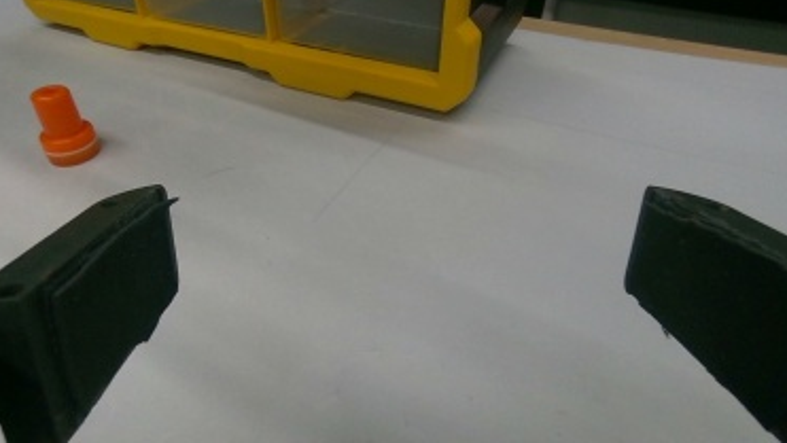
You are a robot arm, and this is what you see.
In real life, the peg is about 1.6 inches long.
Relative to the camera, the peg sits at a depth of 9.1 inches.
